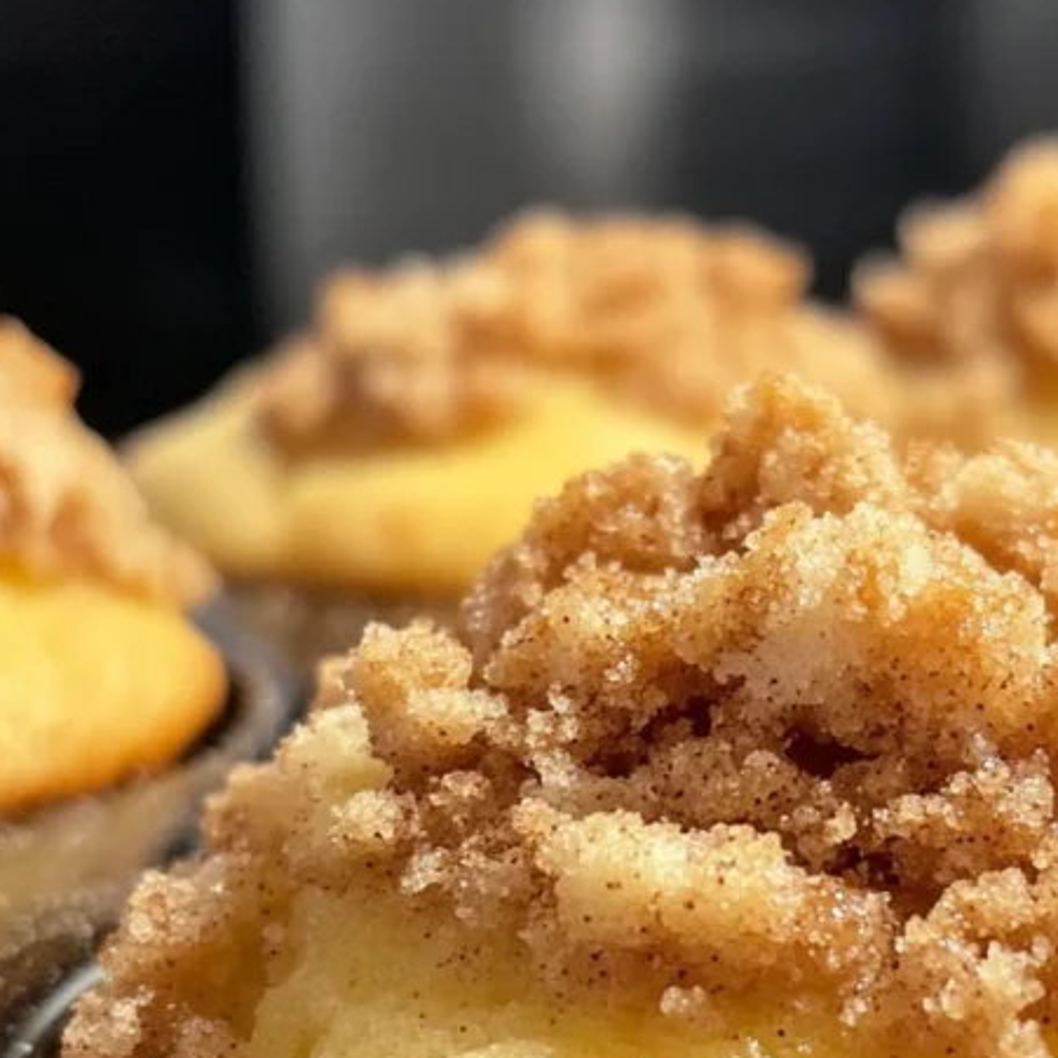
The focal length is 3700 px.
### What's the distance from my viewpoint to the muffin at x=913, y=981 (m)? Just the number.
0.172

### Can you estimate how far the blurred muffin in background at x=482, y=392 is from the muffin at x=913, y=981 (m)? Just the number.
0.159

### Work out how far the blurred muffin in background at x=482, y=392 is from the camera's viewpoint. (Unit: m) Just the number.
0.322

